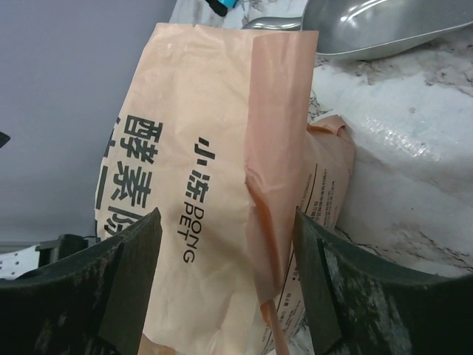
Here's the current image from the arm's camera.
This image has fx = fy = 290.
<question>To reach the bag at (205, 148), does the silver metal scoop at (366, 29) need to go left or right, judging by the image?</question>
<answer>left</answer>
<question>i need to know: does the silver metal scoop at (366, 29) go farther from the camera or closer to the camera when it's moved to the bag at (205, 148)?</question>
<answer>closer</answer>
